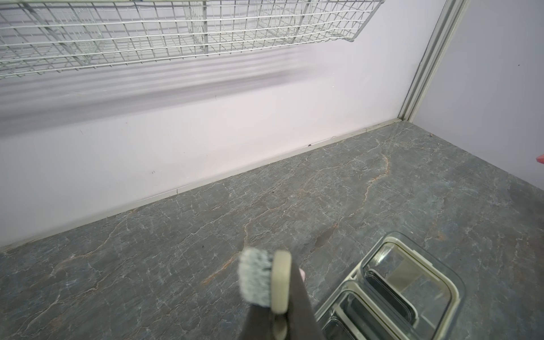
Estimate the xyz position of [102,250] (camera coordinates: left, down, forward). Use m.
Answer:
(0.287, 0.129, 0.318)

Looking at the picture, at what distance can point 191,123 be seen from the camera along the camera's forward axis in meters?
0.380

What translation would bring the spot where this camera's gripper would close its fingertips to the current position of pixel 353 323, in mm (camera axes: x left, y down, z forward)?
(-97, 130, 140)

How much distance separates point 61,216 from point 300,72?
54.4 centimetres

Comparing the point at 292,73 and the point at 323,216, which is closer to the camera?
the point at 323,216

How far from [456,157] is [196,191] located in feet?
2.120

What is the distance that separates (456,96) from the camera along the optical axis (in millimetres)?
544

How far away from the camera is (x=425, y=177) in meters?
0.441

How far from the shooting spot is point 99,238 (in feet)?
1.092

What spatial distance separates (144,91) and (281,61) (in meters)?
0.259

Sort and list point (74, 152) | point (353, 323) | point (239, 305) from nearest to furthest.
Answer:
point (353, 323)
point (239, 305)
point (74, 152)

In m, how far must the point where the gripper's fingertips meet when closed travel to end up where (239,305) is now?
0.214

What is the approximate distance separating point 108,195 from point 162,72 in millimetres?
254

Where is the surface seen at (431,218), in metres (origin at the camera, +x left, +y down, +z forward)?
(-0.299, 0.090, 0.362)

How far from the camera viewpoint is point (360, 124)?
0.610m

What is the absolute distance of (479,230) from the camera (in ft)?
1.128

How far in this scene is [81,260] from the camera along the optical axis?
12.10 inches

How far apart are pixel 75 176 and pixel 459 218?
2.322 ft

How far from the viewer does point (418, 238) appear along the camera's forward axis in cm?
33.2

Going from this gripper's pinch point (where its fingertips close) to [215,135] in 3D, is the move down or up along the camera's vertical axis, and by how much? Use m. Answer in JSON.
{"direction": "up", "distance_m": 0.116}

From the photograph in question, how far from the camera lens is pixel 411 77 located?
0.596m

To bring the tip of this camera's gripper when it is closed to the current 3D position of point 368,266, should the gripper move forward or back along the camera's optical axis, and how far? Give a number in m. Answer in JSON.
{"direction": "forward", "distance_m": 0.113}

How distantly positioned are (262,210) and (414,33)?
1.917 ft

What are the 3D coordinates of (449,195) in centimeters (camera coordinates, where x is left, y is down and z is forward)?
(-36.8, 5.6, 40.2)

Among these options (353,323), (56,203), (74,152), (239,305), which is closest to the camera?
(353,323)

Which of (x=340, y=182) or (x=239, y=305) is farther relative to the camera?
(x=340, y=182)
